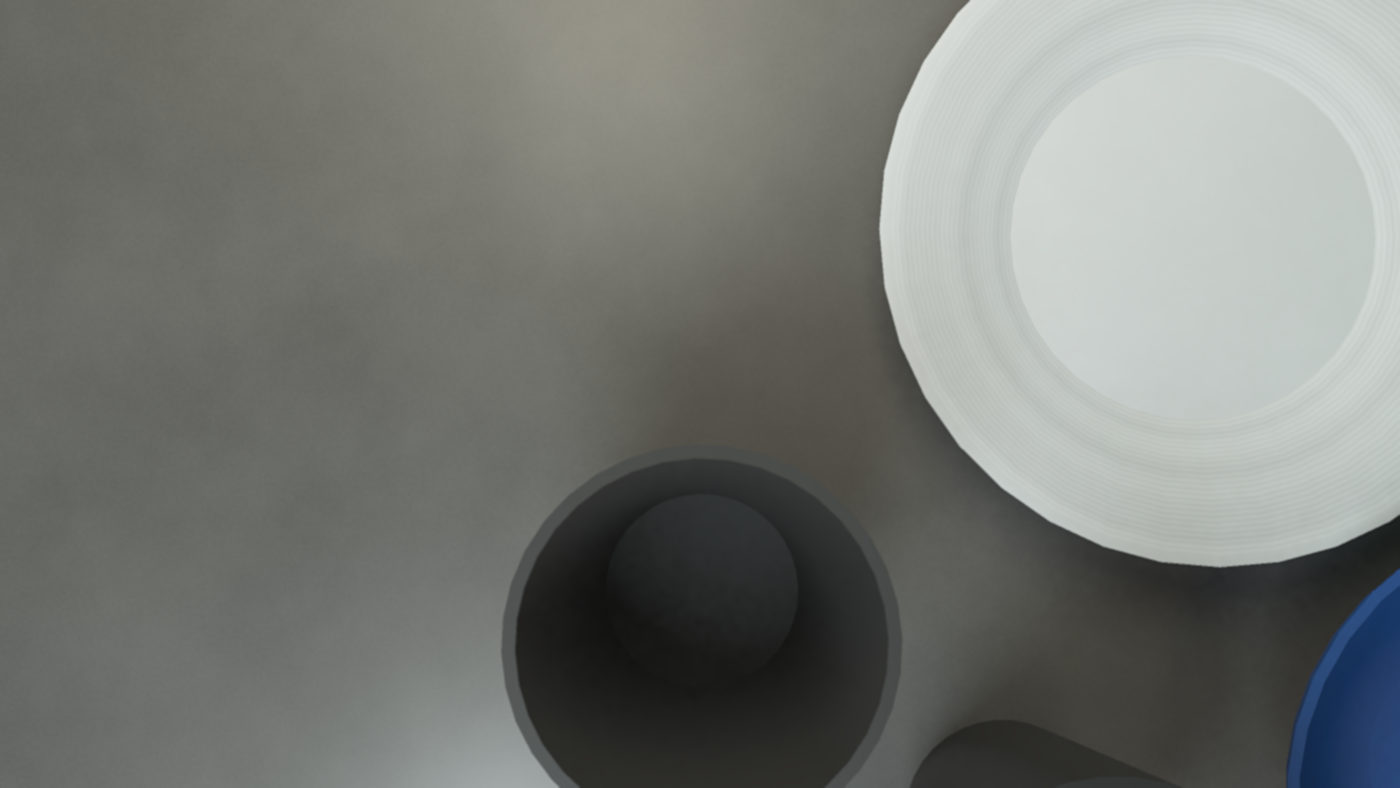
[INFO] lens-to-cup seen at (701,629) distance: 32.3 cm
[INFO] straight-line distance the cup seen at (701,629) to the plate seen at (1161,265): 16.8 cm
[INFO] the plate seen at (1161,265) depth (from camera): 32.5 cm
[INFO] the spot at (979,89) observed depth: 31.7 cm
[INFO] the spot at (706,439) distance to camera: 32.8 cm
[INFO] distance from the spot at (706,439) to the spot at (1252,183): 17.4 cm
